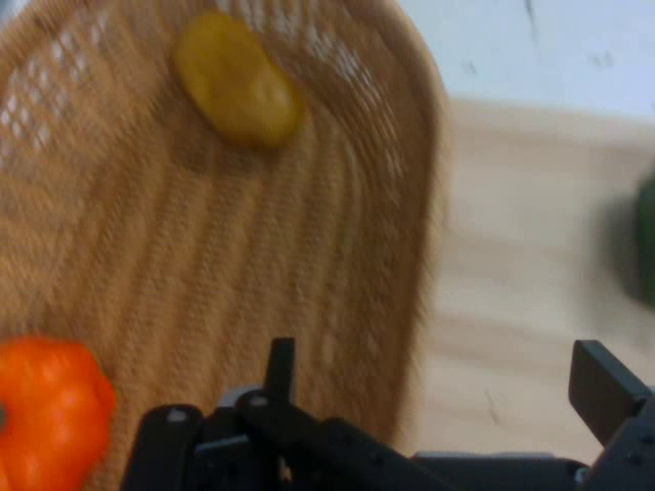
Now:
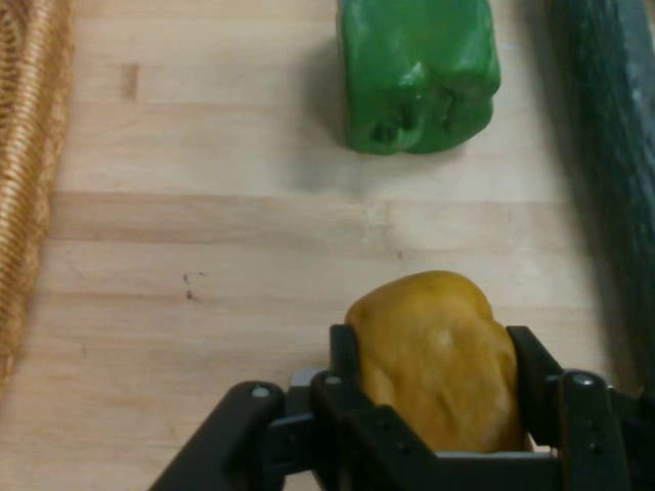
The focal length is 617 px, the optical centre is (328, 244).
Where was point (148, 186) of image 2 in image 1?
[458, 307]
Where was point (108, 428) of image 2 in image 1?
out of view
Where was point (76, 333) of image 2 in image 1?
hidden
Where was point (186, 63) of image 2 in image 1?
[493, 203]
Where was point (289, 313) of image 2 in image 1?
[582, 446]
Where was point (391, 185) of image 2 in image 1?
out of view
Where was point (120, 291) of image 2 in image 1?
[432, 396]
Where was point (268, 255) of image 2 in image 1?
[564, 389]
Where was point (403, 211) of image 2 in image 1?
out of view
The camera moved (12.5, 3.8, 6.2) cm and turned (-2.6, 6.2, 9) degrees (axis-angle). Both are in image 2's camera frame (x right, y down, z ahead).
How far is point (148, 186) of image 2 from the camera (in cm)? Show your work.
In image 1: (458, 307)
Lens distortion: small
Without the rotation = (458, 307) rotated by (2.6, -6.2, -9) degrees = (395, 263)
Disparity in x = 395 - 148 = 247 px
Pixels from centre = 395 - 328 = 67 px
Depth = (focal length * move right - pixels from centre * move ahead) / disparity = (617 * 12.5 - 67 * 6.2) / 247 = (7712.5 - 415.4) / 247 = 7297.1 / 247 = 29.5 cm
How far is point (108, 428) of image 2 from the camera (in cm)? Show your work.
In image 1: out of view, so can't triangulate
Depth by eye: about 25.8 cm
